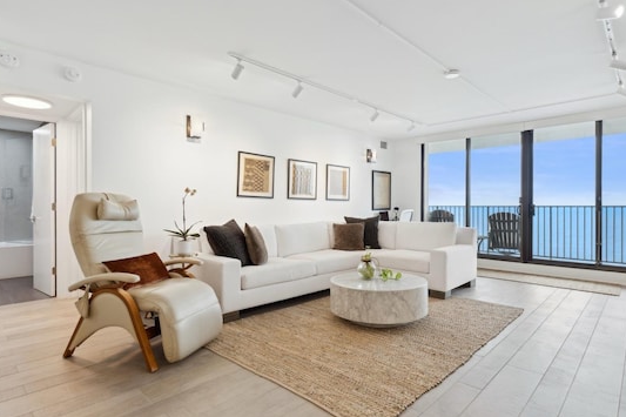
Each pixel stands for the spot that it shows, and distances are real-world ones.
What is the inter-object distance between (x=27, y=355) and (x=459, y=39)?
409cm

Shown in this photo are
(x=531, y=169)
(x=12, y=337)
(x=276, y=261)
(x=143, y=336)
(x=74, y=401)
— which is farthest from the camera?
(x=531, y=169)

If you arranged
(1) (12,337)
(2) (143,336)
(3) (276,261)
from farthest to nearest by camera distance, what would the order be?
(3) (276,261) > (1) (12,337) > (2) (143,336)

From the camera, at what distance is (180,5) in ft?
8.33

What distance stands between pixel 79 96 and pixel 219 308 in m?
2.56

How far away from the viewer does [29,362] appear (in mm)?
2515

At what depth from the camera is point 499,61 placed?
3344 mm

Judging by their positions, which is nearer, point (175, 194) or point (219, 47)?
point (219, 47)

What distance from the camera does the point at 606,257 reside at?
533 centimetres

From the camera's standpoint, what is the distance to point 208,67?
3682 millimetres

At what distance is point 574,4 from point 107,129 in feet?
13.7

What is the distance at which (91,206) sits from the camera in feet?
9.45

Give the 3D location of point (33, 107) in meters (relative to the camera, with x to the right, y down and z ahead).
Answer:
(-2.90, -1.05, 3.87)

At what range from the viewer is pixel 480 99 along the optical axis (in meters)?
4.56

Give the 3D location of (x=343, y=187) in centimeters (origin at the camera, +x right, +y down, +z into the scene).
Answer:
(55, -37, 628)

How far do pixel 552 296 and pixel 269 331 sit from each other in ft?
11.3

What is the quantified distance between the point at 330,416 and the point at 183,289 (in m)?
1.37

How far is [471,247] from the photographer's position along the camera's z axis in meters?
4.61

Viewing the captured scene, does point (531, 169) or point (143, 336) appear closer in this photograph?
point (143, 336)

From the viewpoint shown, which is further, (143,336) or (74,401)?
(143,336)

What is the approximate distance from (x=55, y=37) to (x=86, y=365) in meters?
2.64

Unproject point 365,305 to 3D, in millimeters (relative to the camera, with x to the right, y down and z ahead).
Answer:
(454, 831, 2998)

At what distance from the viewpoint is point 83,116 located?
3723mm
